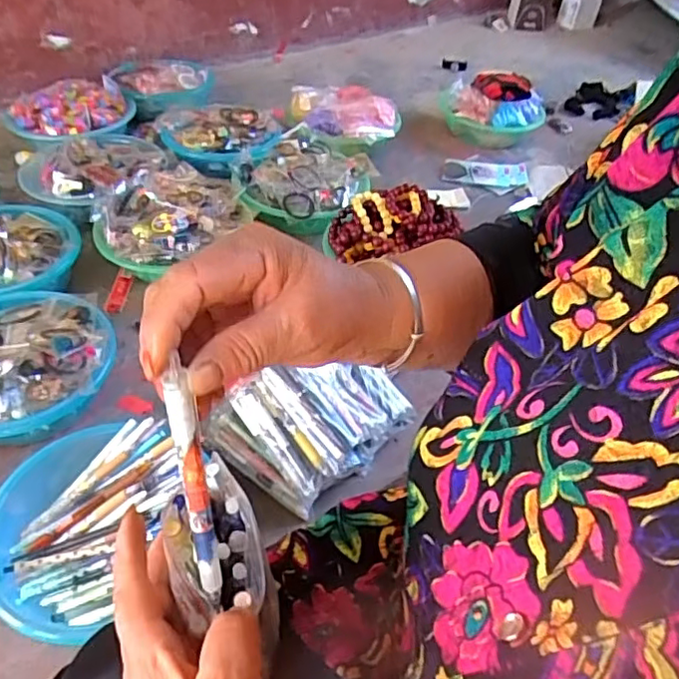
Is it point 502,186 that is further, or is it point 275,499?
point 502,186

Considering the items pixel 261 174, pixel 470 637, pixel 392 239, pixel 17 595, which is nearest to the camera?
pixel 470 637

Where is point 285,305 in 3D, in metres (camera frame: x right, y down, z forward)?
(-0.023, -0.015, 0.262)

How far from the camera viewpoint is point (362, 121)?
1236 millimetres

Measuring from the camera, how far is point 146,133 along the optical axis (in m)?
1.282

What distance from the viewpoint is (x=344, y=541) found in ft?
1.511

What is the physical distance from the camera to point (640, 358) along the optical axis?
0.207 meters

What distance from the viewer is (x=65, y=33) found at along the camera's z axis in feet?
4.535

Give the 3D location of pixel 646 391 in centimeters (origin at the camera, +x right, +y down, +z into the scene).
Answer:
(10.5, 1.8, 20.6)

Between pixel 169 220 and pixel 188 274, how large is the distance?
0.702 metres

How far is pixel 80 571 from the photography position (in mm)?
581

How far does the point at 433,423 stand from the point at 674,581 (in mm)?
145

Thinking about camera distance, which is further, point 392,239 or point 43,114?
point 43,114

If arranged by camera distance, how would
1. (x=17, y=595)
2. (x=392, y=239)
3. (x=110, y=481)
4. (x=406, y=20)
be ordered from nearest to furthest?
(x=17, y=595), (x=110, y=481), (x=392, y=239), (x=406, y=20)

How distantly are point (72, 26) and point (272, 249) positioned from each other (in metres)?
1.427

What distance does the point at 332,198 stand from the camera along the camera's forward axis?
1.038 m

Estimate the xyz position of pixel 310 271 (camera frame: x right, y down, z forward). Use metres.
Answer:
(-0.013, -0.031, 0.275)

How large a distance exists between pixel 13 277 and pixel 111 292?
5.48 inches

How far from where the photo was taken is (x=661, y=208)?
21.5 centimetres

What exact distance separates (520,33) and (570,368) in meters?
2.139

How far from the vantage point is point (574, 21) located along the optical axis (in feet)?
7.072

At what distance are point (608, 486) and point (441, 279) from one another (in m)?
0.159

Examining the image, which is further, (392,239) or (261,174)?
(261,174)
